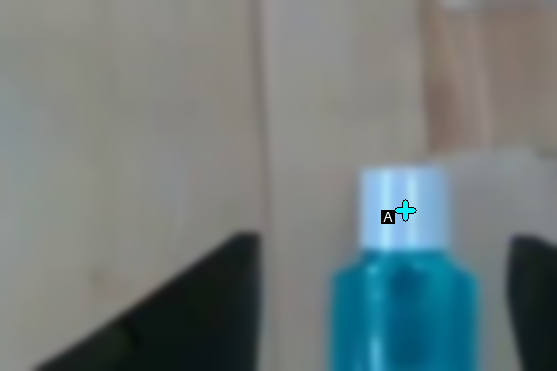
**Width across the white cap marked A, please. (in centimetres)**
It measures about 2.1 centimeters.

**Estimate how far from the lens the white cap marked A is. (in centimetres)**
16.3 centimeters from the camera.

